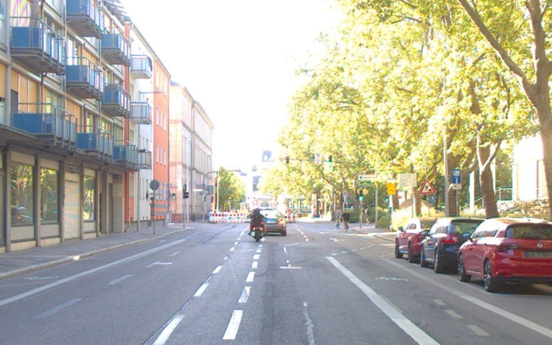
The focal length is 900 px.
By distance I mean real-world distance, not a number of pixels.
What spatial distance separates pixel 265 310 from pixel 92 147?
2614cm

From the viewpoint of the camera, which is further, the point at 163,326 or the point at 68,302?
the point at 68,302

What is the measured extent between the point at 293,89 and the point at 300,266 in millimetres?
38427

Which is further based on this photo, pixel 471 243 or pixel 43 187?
pixel 43 187

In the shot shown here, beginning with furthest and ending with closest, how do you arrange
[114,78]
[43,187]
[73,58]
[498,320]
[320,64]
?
[320,64] > [114,78] > [73,58] > [43,187] > [498,320]

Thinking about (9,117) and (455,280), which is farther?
(9,117)

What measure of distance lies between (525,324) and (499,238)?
571cm

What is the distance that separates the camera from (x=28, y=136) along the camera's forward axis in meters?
29.3

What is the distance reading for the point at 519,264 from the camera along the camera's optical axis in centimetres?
1796

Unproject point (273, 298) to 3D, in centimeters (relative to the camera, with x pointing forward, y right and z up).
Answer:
(1613, -5, -216)

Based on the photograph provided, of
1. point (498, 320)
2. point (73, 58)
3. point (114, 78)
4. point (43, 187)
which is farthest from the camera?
point (114, 78)

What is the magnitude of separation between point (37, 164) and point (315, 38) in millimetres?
35470

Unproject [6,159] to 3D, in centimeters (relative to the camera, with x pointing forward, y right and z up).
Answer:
(3038, -904, 40)

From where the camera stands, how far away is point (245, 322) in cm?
1255

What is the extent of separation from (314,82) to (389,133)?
7.64m

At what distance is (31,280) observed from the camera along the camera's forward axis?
70.8ft

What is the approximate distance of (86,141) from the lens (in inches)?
1529

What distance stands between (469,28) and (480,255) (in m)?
14.9

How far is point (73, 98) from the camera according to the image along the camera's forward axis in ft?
133

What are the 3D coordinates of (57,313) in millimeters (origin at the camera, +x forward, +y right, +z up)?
(14155, -3443, -2110)

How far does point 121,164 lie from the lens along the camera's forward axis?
1840 inches

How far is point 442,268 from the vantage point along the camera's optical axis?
2377 centimetres

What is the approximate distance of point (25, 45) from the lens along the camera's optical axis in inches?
1217
